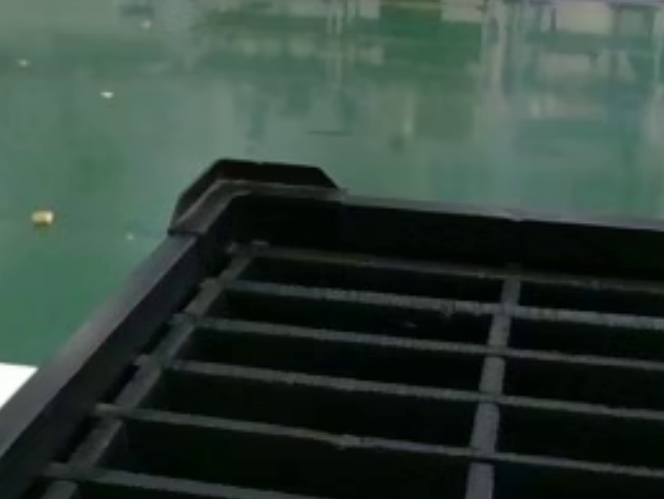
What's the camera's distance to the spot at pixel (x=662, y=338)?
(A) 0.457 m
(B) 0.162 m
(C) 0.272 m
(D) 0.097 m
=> A
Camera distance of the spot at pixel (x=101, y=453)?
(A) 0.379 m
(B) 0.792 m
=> A
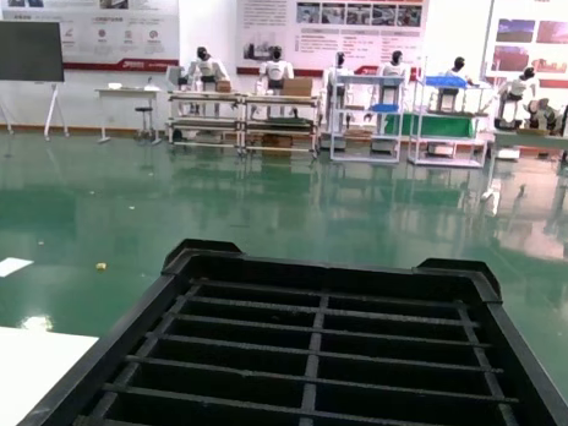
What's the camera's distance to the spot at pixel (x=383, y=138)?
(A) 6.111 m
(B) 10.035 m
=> A
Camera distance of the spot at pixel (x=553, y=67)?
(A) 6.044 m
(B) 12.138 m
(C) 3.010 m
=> A
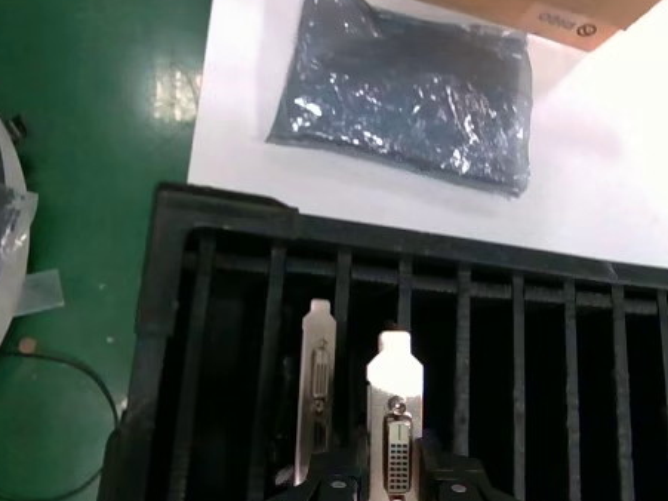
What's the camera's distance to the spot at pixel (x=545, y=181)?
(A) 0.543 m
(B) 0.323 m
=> A
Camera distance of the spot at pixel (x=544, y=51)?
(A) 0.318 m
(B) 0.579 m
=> B
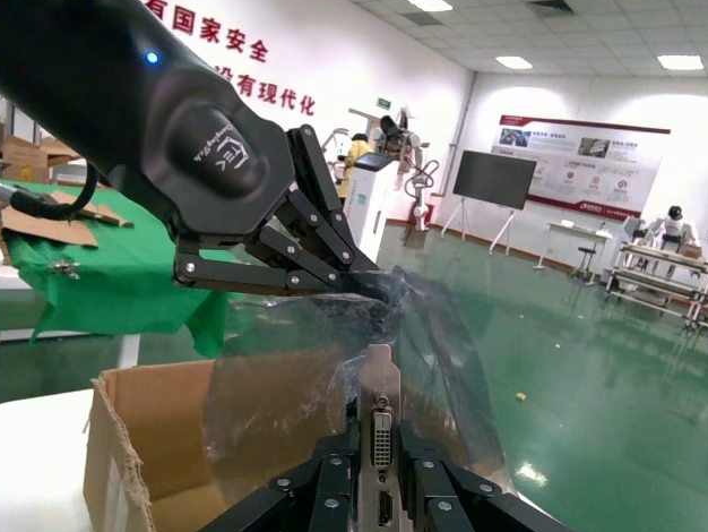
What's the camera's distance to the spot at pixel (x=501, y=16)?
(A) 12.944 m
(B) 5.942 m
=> B
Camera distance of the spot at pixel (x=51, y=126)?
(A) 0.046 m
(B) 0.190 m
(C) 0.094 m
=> B
